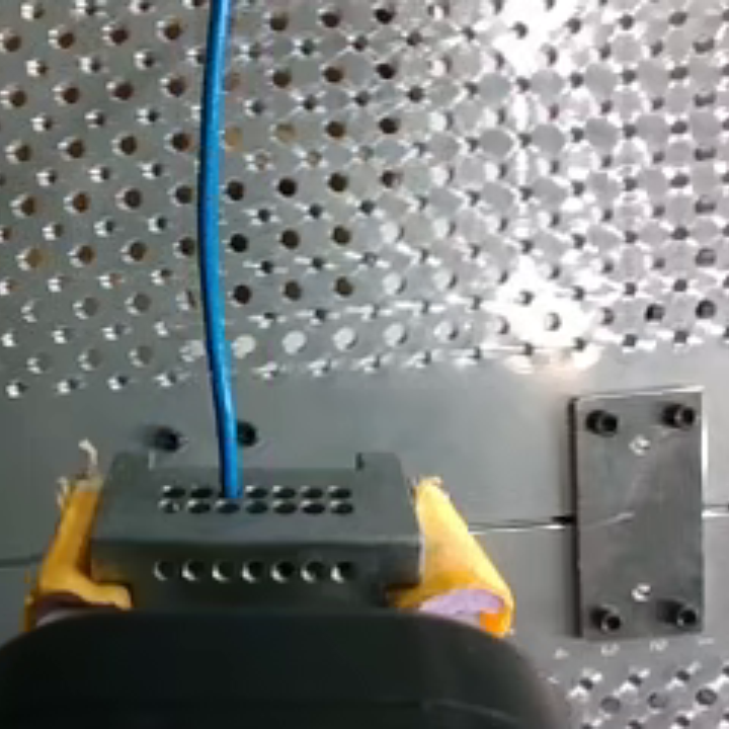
### How long is the black plate at (x=639, y=508), as best you can tell?
[a] 20.8 cm [b] 14.3 cm [c] 9.8 cm [d] 30.3 cm
[c]

### Width across the black plate at (x=639, y=508), please.
[a] 2.8 cm [b] 1.5 cm [c] 5.1 cm [d] 9.3 cm
[c]

### I'd like the distance from the camera to the black plate at (x=639, y=508).
[a] 23.5 cm [b] 10.0 cm [c] 36.2 cm [d] 15.3 cm
[c]

